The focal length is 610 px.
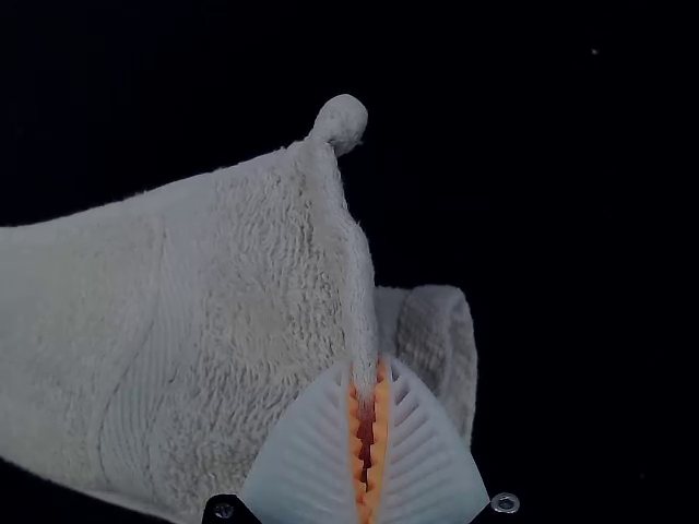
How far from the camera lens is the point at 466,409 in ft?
0.540

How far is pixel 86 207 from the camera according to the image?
27.0 cm
